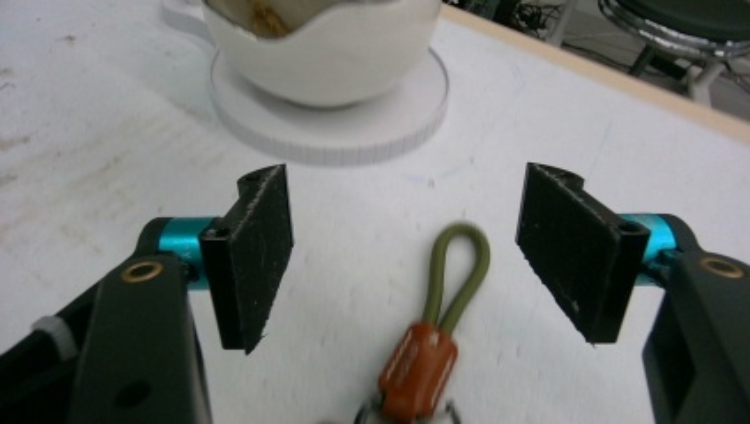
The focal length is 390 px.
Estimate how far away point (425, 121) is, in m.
0.25
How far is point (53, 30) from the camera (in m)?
0.29
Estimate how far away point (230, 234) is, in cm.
7.7
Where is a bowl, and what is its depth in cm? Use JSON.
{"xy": [340, 60], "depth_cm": 19.0}
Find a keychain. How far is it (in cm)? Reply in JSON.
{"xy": [413, 380], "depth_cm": 14.6}
